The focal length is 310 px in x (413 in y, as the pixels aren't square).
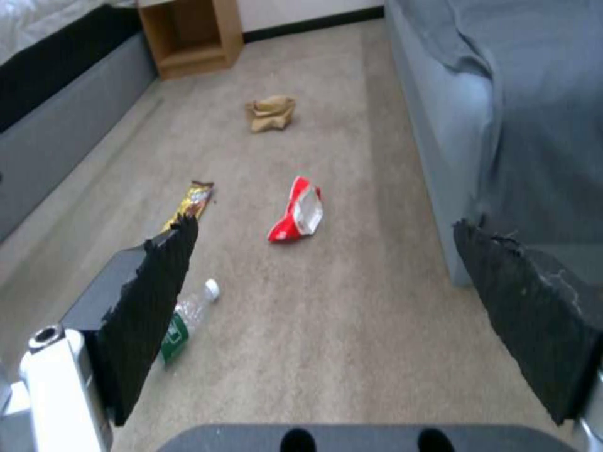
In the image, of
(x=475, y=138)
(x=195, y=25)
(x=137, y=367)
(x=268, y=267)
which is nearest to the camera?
(x=137, y=367)

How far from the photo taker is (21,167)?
97.8cm

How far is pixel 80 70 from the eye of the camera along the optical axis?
1248 mm

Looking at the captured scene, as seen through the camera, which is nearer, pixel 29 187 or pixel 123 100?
pixel 29 187

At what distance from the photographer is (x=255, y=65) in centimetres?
156.3

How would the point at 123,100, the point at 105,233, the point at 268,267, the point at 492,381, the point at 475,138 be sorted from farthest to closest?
the point at 123,100 → the point at 105,233 → the point at 268,267 → the point at 492,381 → the point at 475,138

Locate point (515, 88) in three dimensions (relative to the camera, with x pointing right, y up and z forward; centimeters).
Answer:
(24.6, 12.3, 35.4)

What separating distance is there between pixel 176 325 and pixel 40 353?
0.552 m

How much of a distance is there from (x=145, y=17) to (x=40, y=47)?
0.551 m

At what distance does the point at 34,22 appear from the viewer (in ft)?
3.368

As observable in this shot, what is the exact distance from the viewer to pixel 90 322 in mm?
66

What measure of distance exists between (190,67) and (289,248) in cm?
125.9

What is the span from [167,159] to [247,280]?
0.612 meters

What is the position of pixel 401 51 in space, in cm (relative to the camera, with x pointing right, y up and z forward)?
(27.9, 38.1, 86.9)

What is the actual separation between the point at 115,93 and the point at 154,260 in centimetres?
160.2

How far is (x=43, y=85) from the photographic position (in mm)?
1096

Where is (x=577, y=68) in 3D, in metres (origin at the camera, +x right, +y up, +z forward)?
(0.306, 0.136, 0.342)

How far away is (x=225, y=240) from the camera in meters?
0.773

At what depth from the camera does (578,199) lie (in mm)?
379

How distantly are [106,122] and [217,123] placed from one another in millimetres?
534

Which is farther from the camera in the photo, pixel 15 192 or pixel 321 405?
pixel 15 192

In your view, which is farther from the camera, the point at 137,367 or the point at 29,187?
the point at 29,187

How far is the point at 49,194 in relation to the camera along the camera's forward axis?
42.03 inches
